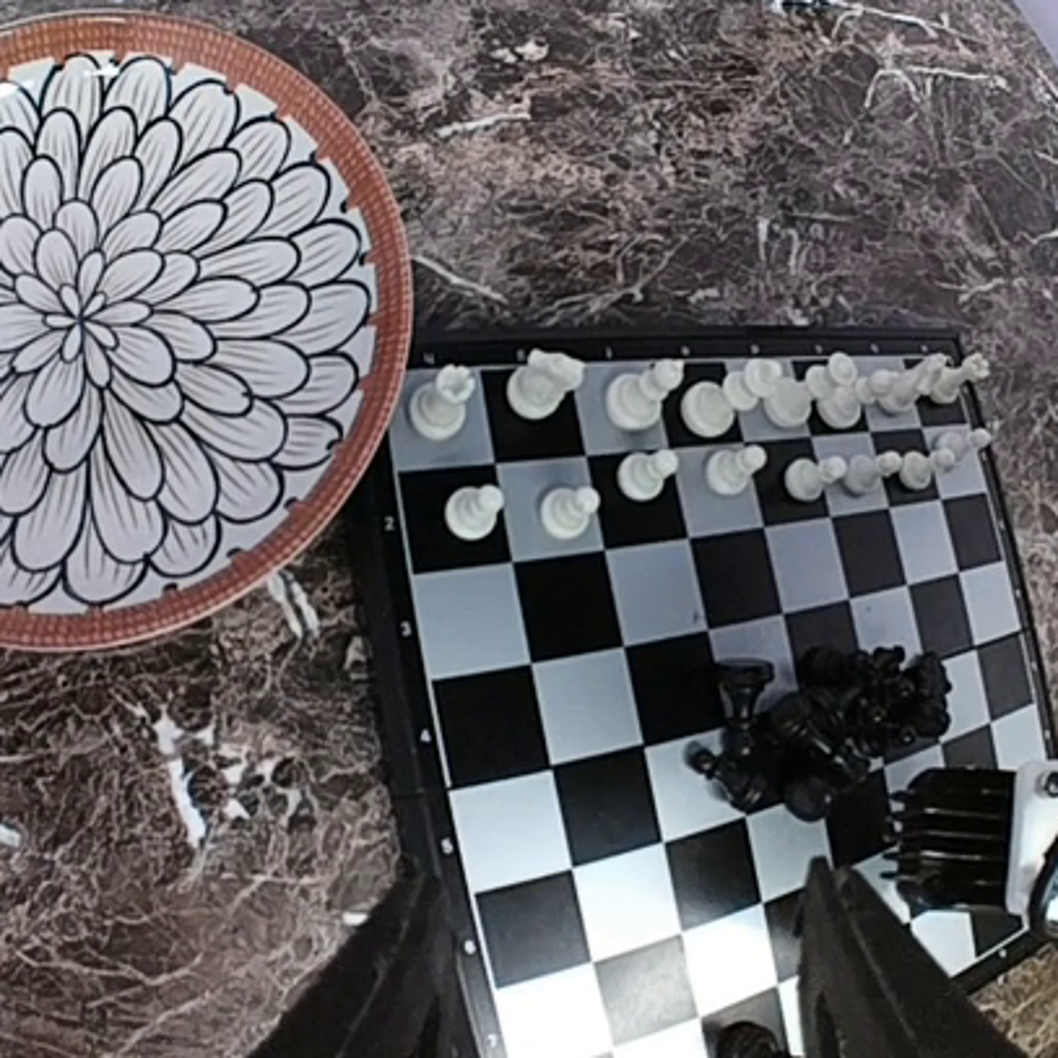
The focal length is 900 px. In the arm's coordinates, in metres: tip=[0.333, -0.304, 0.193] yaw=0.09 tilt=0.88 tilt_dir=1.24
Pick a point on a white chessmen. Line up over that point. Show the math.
White chessmen: pixel (552, 375)
Spot straight below the gripper: (361, 818)
Error right in the picture ≈ 0.044 m
Error up in the picture ≈ 0.132 m
Picture right, in the arm's axes = (cos(yaw), sin(yaw)) = (cos(0.09), sin(0.09)) = (0.996, 0.090)
Picture up, in the arm's axes = (-sin(yaw), cos(yaw)) = (-0.090, 0.996)
Move = error right × picture right + error up × picture up = 0.044 × (0.996, 0.090) + 0.132 × (-0.090, 0.996) = (0.032, 0.135) m
New position = tip + move = (0.333, -0.304) + (0.032, 0.135) = (0.365, -0.169) m
Distance to move = √(0.032² + 0.135²) = 0.139 m
Lined up already (within 0.02 m)? 0.139 ≥ 0.02, so no
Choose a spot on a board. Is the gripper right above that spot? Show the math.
Board: pixel (544, 666)
Spot straight below the gripper: (361, 818)
Error right in the picture ≈ 0.053 m
Error up in the picture ≈ 0.048 m
Picture right, in the arm's axes = (cos(yaw), sin(yaw)) = (cos(0.09), sin(0.09)) = (0.996, 0.090)
Picture up, in the arm's axes = (-sin(yaw), cos(yaw)) = (-0.090, 0.996)
Move = error right × picture right + error up × picture up = 0.053 × (0.996, 0.090) + 0.048 × (-0.090, 0.996) = (0.048, 0.053) m
New position = tip + move = (0.333, -0.304) + (0.048, 0.053) = (0.381, -0.251) m
Distance to move = √(0.048² + 0.053²) = 0.072 m
Lined up (within 0.02 m)? 0.072 ≥ 0.02, so no
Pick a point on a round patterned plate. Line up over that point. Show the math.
Round patterned plate: pixel (105, 263)
Spot straight below the gripper: (361, 818)
Error right in the picture ≈ -0.099 m
Error up in the picture ≈ 0.162 m
Picture right, in the arm's axes = (cos(yaw), sin(yaw)) = (cos(0.09), sin(0.09)) = (0.996, 0.090)
Picture up, in the arm's axes = (-sin(yaw), cos(yaw)) = (-0.090, 0.996)
Move = error right × picture right + error up × picture up = -0.099 × (0.996, 0.090) + 0.162 × (-0.090, 0.996) = (-0.113, 0.152) m
New position = tip + move = (0.333, -0.304) + (-0.113, 0.152) = (0.220, -0.152) m
Distance to move = √((-0.113)² + 0.152²) = 0.189 m
Lined up already (within 0.02 m)? 0.189 ≥ 0.02, so no
